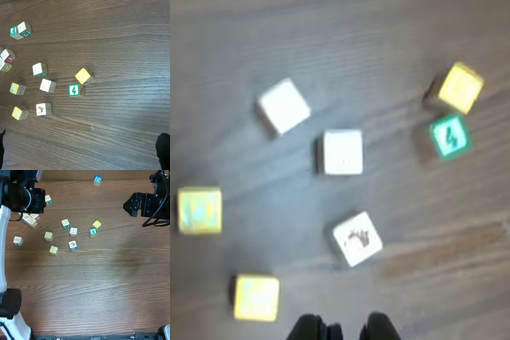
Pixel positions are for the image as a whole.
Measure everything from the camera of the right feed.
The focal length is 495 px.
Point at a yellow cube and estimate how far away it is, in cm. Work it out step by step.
Location: (254, 295)
Edges: (255, 319), (258, 276)
Apparent size = sqrt((258 - 255)^2 + (319 - 276)^2) = 43 px
Physical size: about 3.0 cm
Depth = focal length * physical size / apparent size = 495 * 3.0 / 43 = 34.5 cm
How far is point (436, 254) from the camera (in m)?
0.419
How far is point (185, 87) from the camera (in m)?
0.383
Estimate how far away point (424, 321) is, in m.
0.413
